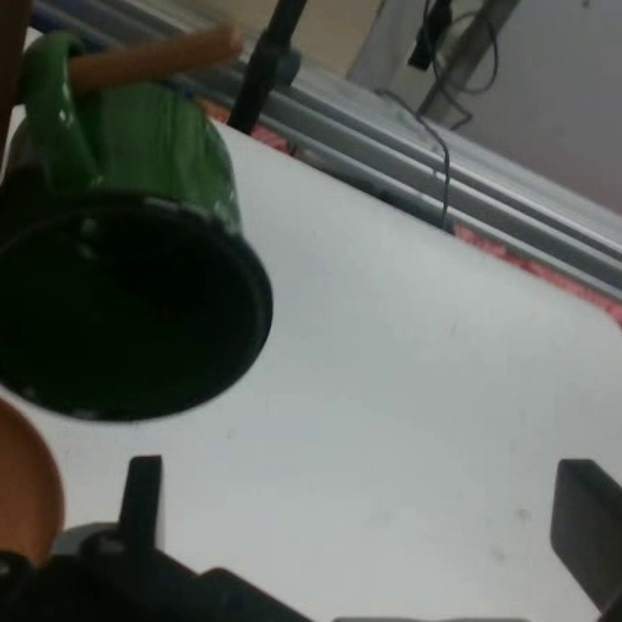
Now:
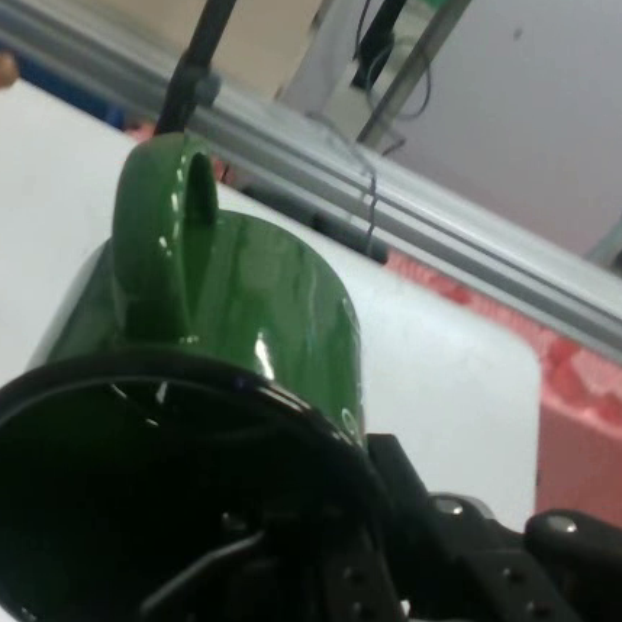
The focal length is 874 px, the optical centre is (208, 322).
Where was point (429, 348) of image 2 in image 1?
[516, 322]
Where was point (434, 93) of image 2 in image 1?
[501, 67]
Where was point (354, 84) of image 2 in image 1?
[413, 61]
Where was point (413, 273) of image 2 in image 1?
[487, 247]
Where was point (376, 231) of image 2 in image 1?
[450, 210]
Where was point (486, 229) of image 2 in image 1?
[559, 203]
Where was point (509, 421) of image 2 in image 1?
[598, 393]
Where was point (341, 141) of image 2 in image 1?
[412, 117]
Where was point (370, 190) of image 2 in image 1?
[443, 168]
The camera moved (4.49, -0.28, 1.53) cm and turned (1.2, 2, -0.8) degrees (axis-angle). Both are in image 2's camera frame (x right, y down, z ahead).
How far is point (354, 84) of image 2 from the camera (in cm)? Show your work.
In image 1: (413, 61)
Lens distortion: small
Without the rotation = (413, 61) rotated by (-1.2, -2, 0.8) degrees = (383, 85)
Disparity in x = 383 - 354 = 29 px
Pixels from centre = 383 - 208 = 175 px
Depth = (focal length · move right - pixels from centre · move ahead) / disparity = (874 · 4.49 - 175 · 1.53) / 29 = (3924.26 - 267.75) / 29 = 3656.51 / 29 = 126.1 cm
